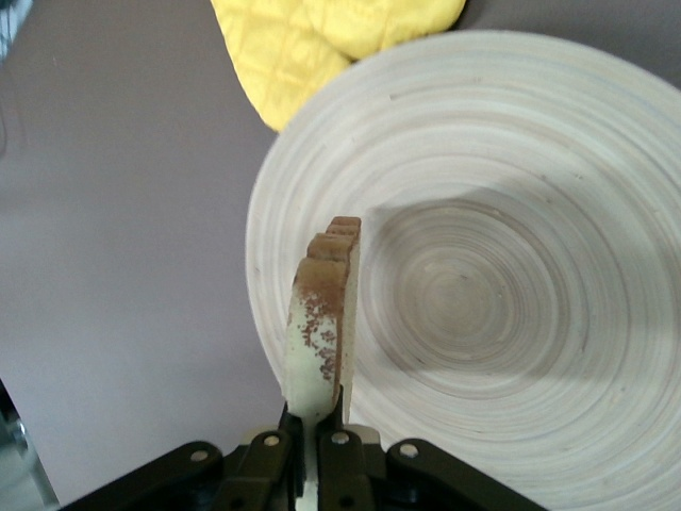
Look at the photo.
Query: The plate located at (511, 192) farther than the toast located at (321, 331) by? Roughly is fine.
Result: 9 cm.
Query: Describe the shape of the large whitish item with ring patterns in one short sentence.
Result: It is round.
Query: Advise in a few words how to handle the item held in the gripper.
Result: Grip it gently to avoid crushing.
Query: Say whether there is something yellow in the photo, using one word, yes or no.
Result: Yes
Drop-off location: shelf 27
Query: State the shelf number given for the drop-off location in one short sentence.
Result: The drop-off location is shelf 27.
